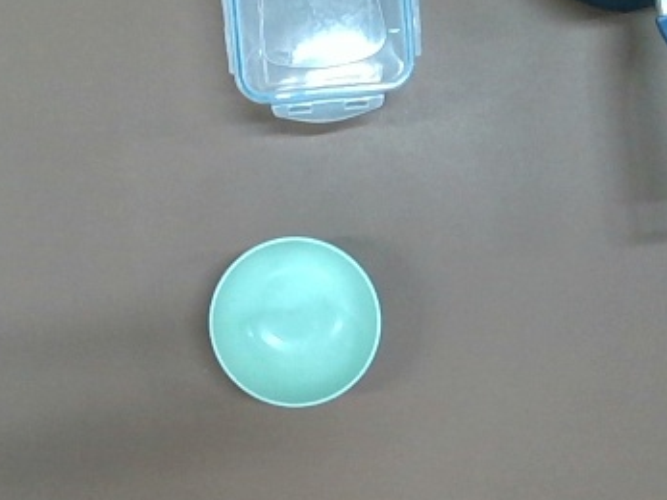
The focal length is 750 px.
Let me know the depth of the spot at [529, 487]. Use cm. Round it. 64 centimetres
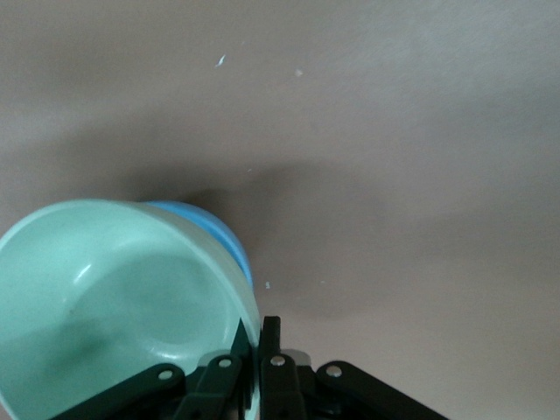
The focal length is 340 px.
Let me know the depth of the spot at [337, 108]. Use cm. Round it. 24 centimetres
